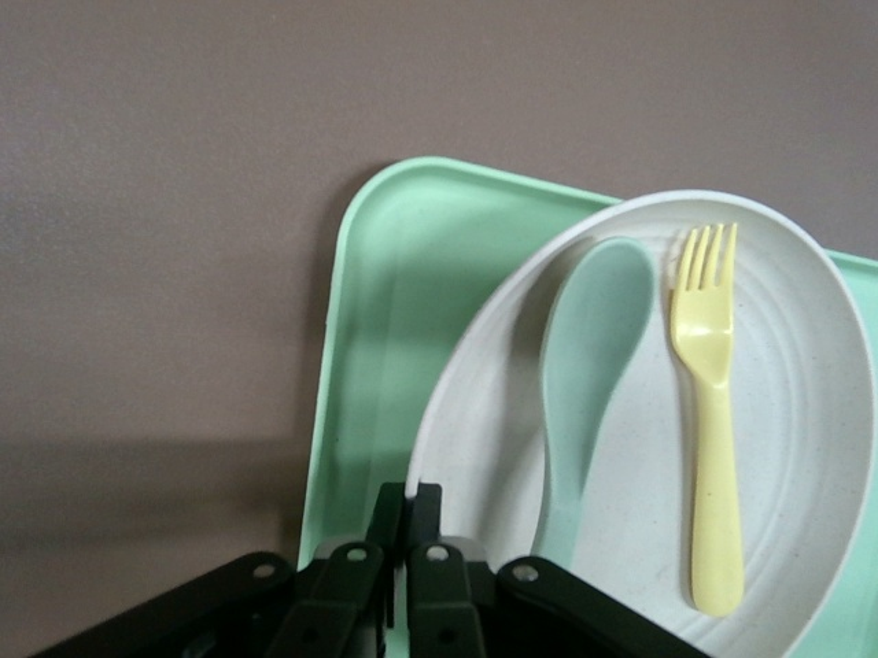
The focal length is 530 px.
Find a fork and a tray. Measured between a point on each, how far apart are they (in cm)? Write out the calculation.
Fork: pixel (714, 411), depth ~ 19.4 cm
Tray: pixel (386, 315), depth ~ 18.7 cm
Gap across the image ~ 12.4 cm
Depth gap = 19.4 - 18.7 = 0.7 cm
Distance = sqrt(gap across the image**2 + depth gap**2) = sqrt(12.4**2 + 0.7**2) = 12.4 cm
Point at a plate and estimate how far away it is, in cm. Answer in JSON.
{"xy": [803, 385], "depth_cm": 20.1}
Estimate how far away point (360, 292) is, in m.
0.182
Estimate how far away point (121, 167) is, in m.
0.156
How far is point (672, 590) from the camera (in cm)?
19.4
